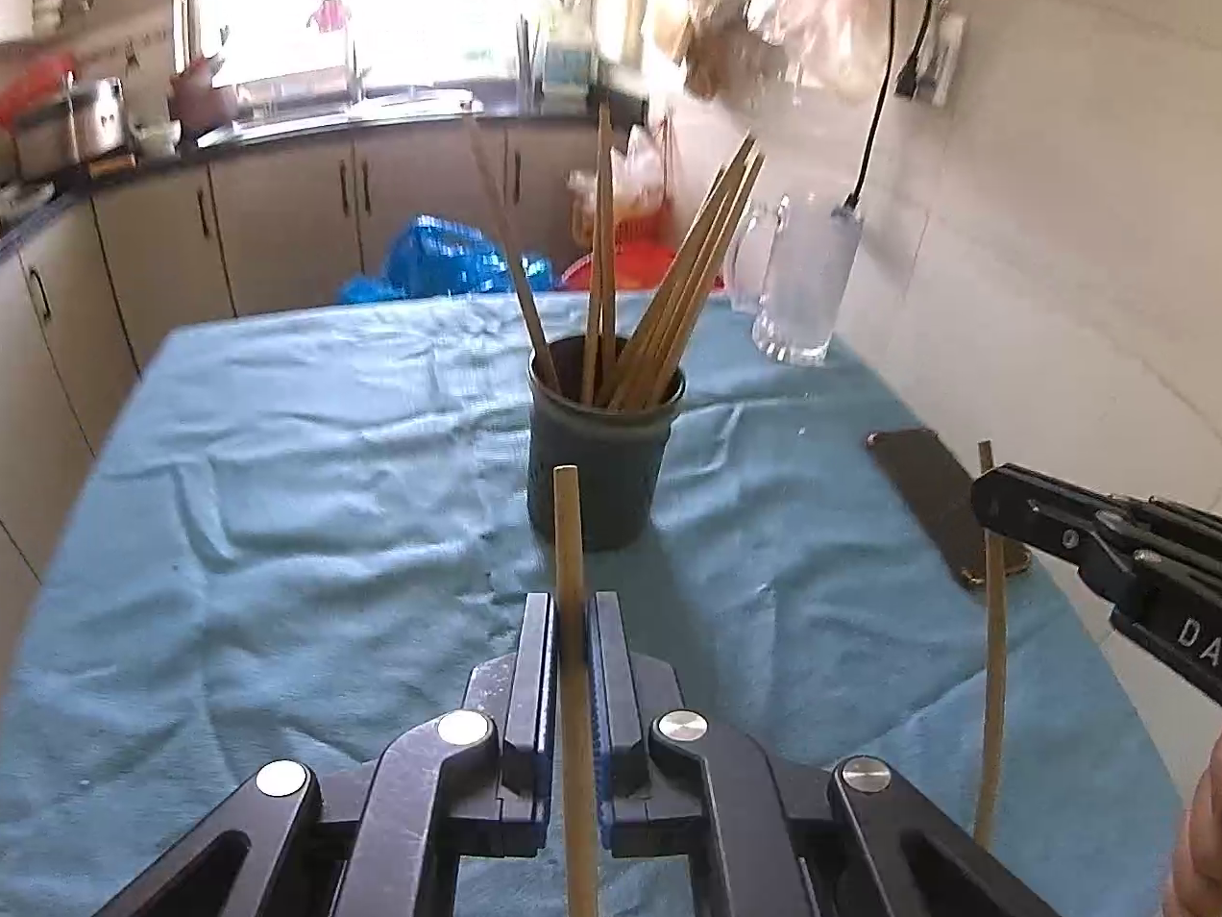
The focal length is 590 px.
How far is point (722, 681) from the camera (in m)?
0.278
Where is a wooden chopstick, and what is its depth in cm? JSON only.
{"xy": [579, 799], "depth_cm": 11.6}
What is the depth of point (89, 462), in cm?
107.5
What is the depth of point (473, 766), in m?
0.073
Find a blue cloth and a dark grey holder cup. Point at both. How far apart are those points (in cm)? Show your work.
Blue cloth: at (297, 547), depth ≈ 31.9 cm
Dark grey holder cup: at (612, 447), depth ≈ 28.8 cm
Offset across the image ≈ 19.0 cm
Depth offset = 31.9 - 28.8 = 3.1 cm
Straight-line distance = sqrt(offset across the image^2 + depth offset^2) = sqrt(19.0^2 + 3.1^2) = 19.3 cm
